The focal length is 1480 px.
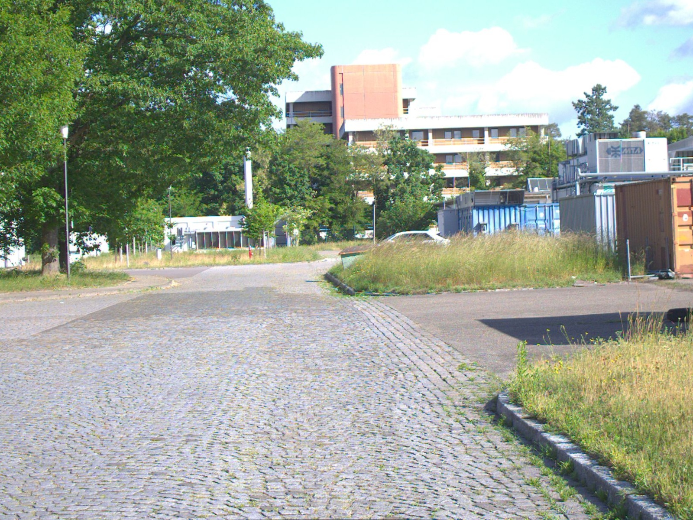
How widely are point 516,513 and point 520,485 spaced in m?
0.90

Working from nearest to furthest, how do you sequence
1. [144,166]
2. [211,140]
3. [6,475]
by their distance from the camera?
[6,475], [211,140], [144,166]

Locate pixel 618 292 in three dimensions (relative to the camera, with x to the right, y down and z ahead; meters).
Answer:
(5.82, 0.68, 31.79)

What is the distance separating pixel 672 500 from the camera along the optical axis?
7.75m

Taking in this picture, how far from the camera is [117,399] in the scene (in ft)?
45.3

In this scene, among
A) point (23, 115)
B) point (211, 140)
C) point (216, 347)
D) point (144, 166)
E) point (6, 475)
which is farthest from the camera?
point (144, 166)

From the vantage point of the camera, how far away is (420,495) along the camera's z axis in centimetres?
891

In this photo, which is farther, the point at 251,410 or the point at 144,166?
the point at 144,166

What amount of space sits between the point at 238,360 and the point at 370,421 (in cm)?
589

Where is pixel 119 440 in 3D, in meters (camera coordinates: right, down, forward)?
(-1.70, 1.34, 11.07)

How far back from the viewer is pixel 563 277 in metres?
37.2

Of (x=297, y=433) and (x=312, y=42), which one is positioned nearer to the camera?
(x=297, y=433)

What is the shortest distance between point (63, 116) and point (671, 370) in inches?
1244

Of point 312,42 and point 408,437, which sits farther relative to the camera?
point 312,42

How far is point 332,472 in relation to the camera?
962cm

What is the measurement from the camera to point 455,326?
77.5 feet

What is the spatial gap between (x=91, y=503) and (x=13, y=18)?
32123 mm

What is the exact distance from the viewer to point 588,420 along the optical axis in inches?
406

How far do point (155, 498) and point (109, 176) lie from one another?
54.0 m

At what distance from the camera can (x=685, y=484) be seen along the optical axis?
7811 millimetres

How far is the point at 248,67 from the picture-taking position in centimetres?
5257

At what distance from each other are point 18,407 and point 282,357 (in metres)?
5.81

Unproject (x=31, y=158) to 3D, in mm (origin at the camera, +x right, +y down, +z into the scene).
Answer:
(-8895, -2839, 41829)
